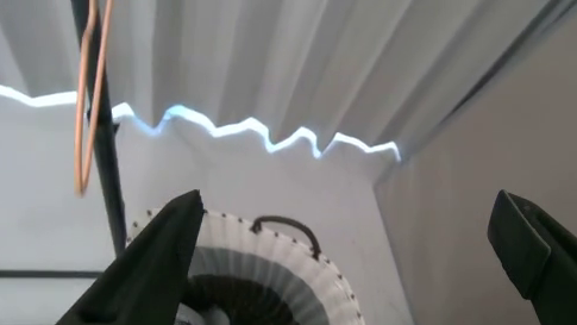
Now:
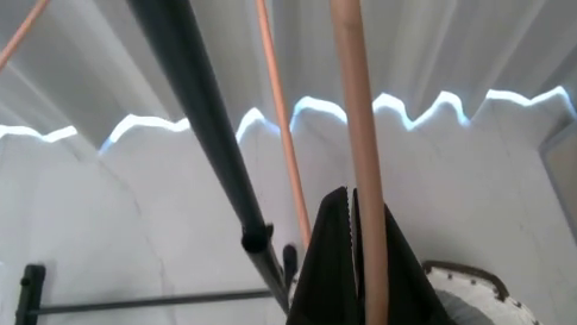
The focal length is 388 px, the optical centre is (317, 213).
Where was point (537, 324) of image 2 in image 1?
[340, 277]
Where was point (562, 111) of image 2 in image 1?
[392, 160]
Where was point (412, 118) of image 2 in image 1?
[273, 142]
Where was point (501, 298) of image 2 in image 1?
[315, 256]
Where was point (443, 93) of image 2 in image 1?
[302, 128]
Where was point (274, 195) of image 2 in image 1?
[130, 185]
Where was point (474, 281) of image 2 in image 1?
[295, 239]
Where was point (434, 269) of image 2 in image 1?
[264, 227]
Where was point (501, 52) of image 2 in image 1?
[346, 98]
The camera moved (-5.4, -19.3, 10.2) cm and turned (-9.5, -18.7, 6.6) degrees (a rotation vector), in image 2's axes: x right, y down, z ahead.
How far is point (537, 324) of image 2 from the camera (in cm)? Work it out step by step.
Match in image 1: (340, 277)
Lens distortion: small
Corrected for the turn = (340, 277) rotated by (9.5, 18.7, -6.6) degrees = (477, 203)
Parallax in y = 203 − 324 = -121 px
Pixels from centre = 203 − 213 = -10 px
Depth = (focal length × move down − pixels from centre × move ahead) / parallax = (388 × (-19.3) − (-10) × 10.2) / (-121) = (-7488.4 − (-102)) / (-121) = -7386.4 / (-121) = 61.0 cm
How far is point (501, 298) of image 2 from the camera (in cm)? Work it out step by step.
Match in image 1: (315, 256)
Lens distortion: small
Corrected for the turn = (315, 256) rotated by (9.5, 18.7, -6.6) degrees = (447, 184)
Parallax in y = 184 − 298 = -114 px
Pixels from centre = 184 − 213 = -29 px
Depth = (focal length × move down − pixels from centre × move ahead) / parallax = (388 × (-19.3) − (-29) × 10.2) / (-114) = (-7488.4 − (-295.8)) / (-114) = -7192.6 / (-114) = 63.1 cm
